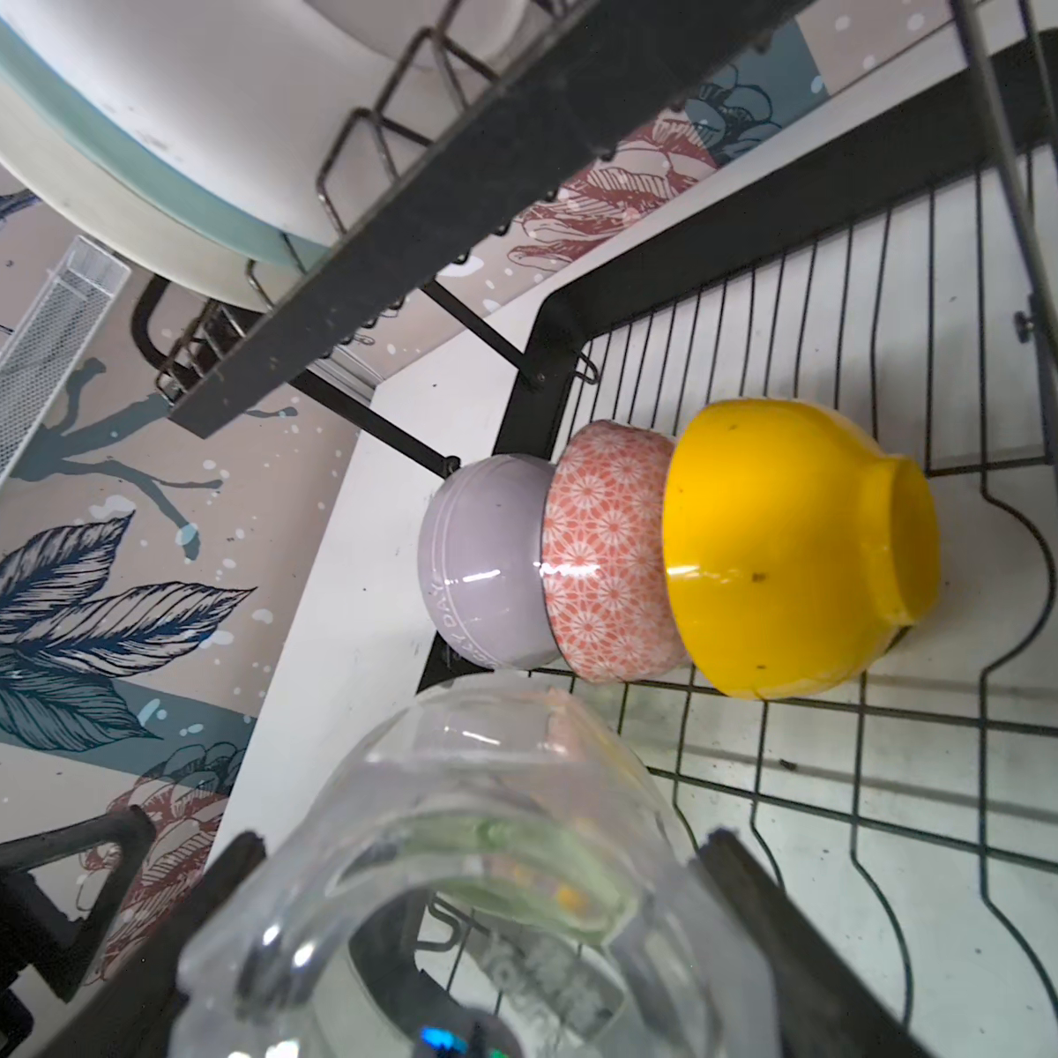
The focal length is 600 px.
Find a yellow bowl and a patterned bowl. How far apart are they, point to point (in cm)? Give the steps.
Yellow bowl: at (801, 534), depth ≈ 18.3 cm
Patterned bowl: at (479, 538), depth ≈ 29.0 cm
Offset in the image plane ≈ 10.1 cm
Depth offset = 29.0 − 18.3 = 10.7 cm
Straight-line distance = √(offset in the image plane² + depth offset²) = √(10.1² + 10.7²) = 14.7 cm
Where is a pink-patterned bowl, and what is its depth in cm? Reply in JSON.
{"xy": [602, 531], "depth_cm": 23.2}
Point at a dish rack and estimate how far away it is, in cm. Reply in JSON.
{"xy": [937, 799], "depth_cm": 21.0}
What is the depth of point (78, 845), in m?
0.23
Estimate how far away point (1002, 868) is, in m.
0.19
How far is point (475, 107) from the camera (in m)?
0.10
